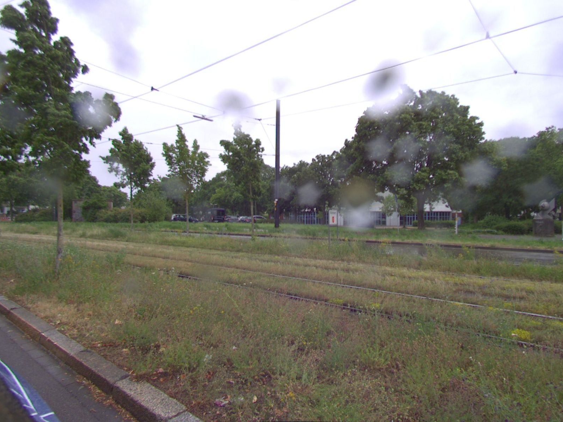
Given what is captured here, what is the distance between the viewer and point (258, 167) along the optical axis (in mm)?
17600

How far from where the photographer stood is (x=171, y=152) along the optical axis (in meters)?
20.6

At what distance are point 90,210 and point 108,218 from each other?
4238 mm

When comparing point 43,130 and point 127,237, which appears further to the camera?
point 127,237

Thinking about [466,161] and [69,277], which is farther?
[466,161]

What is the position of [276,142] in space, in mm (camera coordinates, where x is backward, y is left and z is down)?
(-31058, 424, -5835)

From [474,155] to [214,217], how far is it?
34.0 m

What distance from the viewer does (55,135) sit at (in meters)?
7.53

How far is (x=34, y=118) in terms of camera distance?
24.2 feet

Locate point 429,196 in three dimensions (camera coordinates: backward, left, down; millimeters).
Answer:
(-32544, -13973, -1322)

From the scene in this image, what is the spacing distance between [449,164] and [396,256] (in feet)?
60.5

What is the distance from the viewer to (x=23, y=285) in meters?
6.31

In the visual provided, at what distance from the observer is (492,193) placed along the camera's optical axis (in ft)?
155

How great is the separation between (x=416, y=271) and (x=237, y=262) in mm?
5120

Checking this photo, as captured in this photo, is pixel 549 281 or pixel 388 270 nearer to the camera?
pixel 549 281

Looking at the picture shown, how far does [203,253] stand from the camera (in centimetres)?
1371

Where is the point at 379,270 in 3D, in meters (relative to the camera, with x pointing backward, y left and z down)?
(-9.02, -2.55, 1.50)

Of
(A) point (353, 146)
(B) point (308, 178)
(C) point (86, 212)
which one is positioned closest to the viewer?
(A) point (353, 146)

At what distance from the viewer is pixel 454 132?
25805 mm

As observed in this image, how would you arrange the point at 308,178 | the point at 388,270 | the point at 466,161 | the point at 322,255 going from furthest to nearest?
the point at 308,178 > the point at 466,161 > the point at 322,255 > the point at 388,270

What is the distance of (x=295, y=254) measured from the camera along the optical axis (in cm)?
1334

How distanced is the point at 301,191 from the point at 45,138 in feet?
149

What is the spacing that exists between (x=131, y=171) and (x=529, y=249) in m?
23.4
